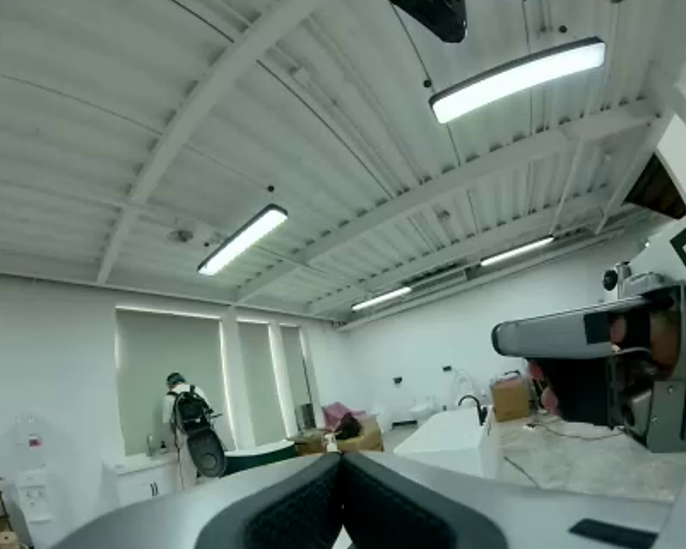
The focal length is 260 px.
nearer of the surface at (x=541, y=425) and the surface at (x=110, y=459)	The surface at (x=110, y=459).
the surface at (x=496, y=409) camera depth	3.4 meters.
the surface at (x=486, y=243) depth (from camera)	3.5 meters.
distance the surface at (x=286, y=267) to the surface at (x=486, y=243)	2.8 meters.
lens-to-surface at (x=435, y=207) distance	2.9 meters.
lens-to-surface at (x=286, y=267) distance	3.2 meters.
measured distance the surface at (x=435, y=207) to the surface at (x=110, y=459)	4.4 meters.
